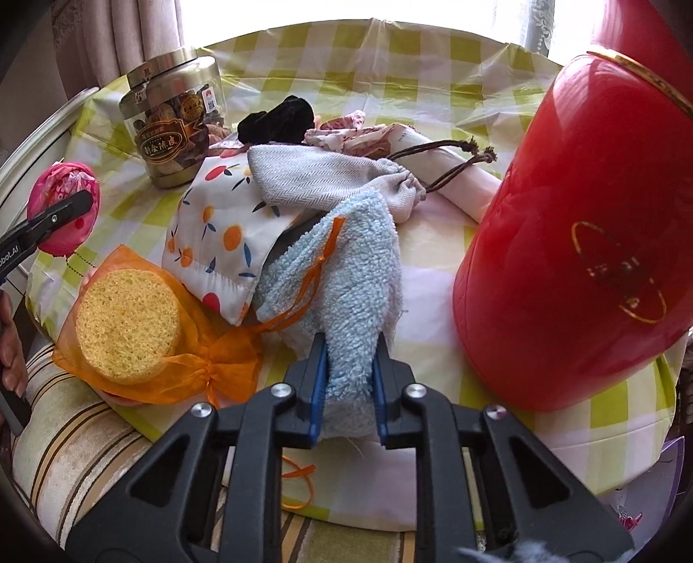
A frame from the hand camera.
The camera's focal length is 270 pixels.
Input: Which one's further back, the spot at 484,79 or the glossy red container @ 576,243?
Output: The spot at 484,79 is further away.
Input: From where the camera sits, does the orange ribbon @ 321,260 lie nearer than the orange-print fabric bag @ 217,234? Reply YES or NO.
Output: YES
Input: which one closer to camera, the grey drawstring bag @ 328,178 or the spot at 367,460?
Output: The spot at 367,460, by the look of it.
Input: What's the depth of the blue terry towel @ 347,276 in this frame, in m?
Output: The blue terry towel @ 347,276 sits about 0.113 m away.
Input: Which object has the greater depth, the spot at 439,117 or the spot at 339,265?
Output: The spot at 439,117 lies farther out.
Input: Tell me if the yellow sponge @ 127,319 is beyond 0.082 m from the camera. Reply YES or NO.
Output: YES
